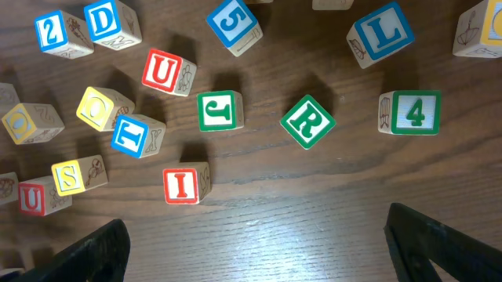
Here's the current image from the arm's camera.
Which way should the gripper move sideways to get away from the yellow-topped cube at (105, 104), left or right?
right

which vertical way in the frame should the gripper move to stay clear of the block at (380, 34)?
down

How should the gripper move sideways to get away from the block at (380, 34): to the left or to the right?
left

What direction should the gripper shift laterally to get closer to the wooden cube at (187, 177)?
left

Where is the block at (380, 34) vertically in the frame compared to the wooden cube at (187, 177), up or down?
up

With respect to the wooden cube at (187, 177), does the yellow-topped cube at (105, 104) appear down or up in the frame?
up

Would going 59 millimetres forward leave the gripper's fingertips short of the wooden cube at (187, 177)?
yes

